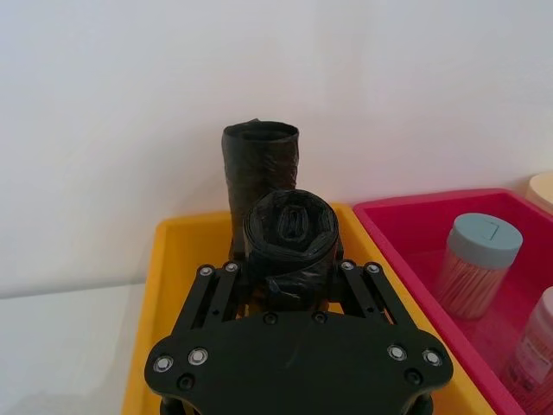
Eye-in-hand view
If you measured straight from the garbage bag at (290,226) to pixel (212,231) with a ruler, what would you get in inches? Format: JSON
Answer:
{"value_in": 7.0}
How far is pixel (283,234) to pixel (81,90) in inches? Format: JSON
Answer:
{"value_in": 7.9}
Need the camera-distance difference: pixel (498,369) minus the garbage bag at (290,226). Report lengths in inches. Format: JSON
Answer:
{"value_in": 4.2}
Estimate the extra distance from the camera to pixel (212,231) compared with pixel (81,90). Report lengths in inches. Format: JSON
Answer:
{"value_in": 2.7}
